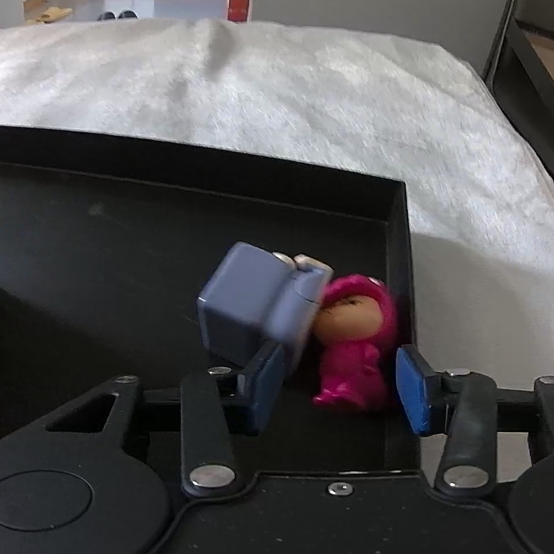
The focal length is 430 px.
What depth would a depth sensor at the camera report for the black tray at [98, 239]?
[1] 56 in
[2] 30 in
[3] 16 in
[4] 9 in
[4]
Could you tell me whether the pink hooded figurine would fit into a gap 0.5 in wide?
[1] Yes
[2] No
[2]
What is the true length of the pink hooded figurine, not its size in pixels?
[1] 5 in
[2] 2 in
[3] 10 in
[2]
